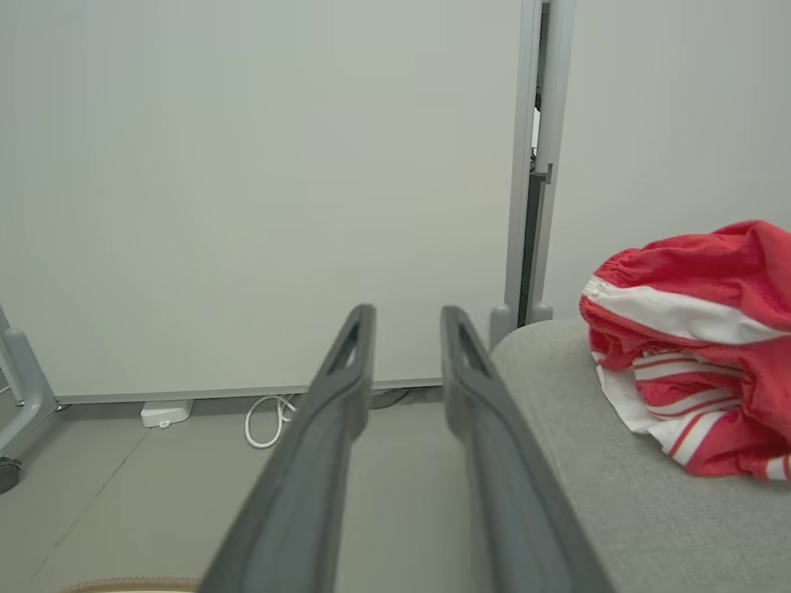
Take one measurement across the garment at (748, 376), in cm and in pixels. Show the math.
Physical span ~ 16.1 cm
Edge pixels: (707, 234), (778, 478)
Span in the image = sqrt((778 - 707)**2 + (478 - 234)**2) = 254 px
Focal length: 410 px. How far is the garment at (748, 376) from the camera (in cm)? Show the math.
Depth = focal length * physical span / span in the image = 410 * 16.1 / 254 = 26.0 cm
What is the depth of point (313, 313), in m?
0.774
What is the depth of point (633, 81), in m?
0.618
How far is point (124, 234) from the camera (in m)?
0.697
